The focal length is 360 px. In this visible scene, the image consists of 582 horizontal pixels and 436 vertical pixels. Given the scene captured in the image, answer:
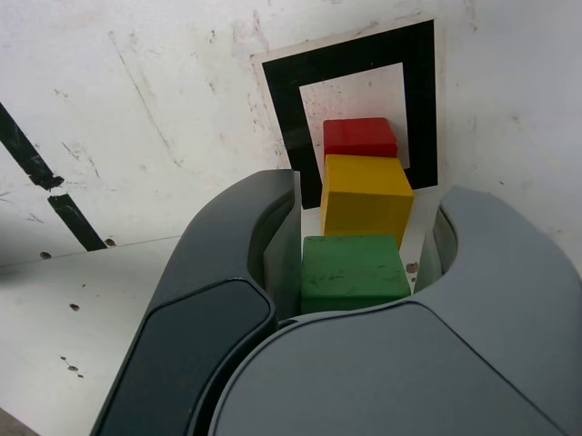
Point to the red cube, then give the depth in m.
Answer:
(361, 138), 0.200 m

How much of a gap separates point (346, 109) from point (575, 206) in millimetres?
184

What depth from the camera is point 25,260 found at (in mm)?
313

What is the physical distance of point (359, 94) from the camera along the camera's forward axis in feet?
0.705

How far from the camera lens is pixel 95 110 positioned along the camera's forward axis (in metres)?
0.228

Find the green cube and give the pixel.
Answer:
[354, 271]

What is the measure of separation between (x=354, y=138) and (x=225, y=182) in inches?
3.99

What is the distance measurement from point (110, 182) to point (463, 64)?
247 mm

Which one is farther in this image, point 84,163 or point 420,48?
point 84,163

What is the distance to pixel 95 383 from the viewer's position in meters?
0.436

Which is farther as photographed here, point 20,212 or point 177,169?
point 20,212

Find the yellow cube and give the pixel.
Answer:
[366,198]

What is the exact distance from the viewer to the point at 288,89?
0.215 metres

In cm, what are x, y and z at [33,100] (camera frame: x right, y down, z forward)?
(-16.4, -7.6, 22.6)

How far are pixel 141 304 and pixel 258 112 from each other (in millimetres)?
228

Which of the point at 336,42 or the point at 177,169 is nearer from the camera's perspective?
the point at 336,42

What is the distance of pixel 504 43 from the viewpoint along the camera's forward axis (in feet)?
0.637

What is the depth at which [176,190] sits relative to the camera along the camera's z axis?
10.33 inches

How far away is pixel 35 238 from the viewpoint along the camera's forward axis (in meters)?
0.297

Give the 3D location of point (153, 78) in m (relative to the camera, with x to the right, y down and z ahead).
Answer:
(-0.082, -0.085, 0.215)
